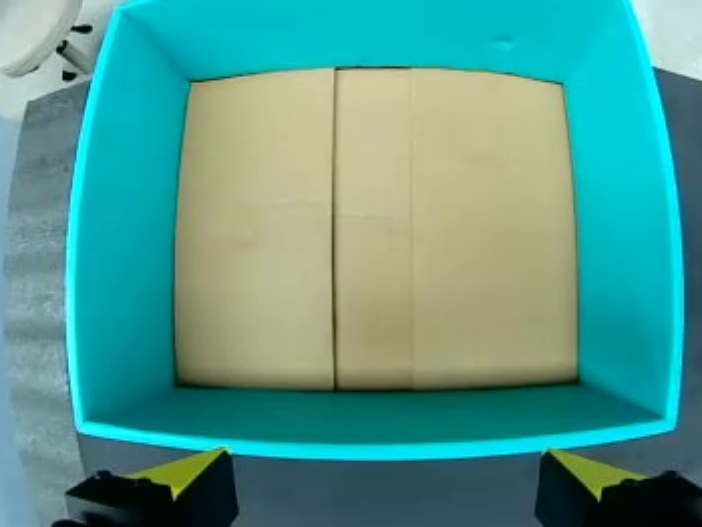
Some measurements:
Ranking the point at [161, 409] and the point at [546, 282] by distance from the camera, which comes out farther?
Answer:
the point at [546, 282]
